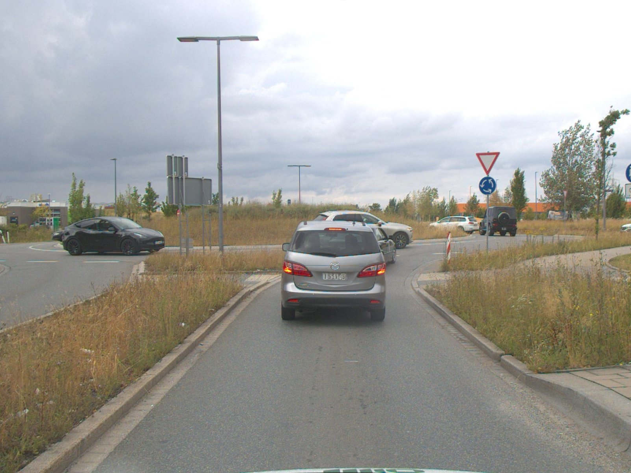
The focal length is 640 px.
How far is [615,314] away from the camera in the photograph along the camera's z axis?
693 centimetres

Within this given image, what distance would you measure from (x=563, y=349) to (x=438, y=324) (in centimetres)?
313

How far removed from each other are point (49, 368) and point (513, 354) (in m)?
5.08

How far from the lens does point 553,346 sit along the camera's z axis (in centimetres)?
734

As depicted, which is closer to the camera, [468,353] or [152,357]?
[152,357]

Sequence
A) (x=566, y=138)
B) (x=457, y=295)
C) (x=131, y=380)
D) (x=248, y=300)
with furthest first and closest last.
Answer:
(x=566, y=138)
(x=248, y=300)
(x=457, y=295)
(x=131, y=380)

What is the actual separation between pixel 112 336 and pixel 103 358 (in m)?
0.76

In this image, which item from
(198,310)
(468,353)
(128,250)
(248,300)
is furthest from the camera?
(128,250)

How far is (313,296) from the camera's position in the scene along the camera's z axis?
984 cm

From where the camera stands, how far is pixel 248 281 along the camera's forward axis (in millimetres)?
16423

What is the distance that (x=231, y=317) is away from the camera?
35.5 ft

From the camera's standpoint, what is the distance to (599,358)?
667cm

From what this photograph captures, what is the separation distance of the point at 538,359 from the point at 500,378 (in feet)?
1.44

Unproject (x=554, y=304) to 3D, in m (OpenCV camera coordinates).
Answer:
(3.33, 0.90, 8.76)

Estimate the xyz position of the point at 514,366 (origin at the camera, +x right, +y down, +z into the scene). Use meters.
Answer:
(2.21, 1.38, 7.01)

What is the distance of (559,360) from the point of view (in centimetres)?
673

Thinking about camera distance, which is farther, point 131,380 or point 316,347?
point 316,347

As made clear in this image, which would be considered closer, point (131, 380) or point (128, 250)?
point (131, 380)

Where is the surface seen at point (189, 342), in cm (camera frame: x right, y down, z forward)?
(-160, 129, 818)

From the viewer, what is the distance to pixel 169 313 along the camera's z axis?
8208 mm

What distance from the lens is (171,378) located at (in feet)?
21.9

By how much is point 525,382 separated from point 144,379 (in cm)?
380

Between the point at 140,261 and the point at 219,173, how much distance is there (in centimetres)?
610
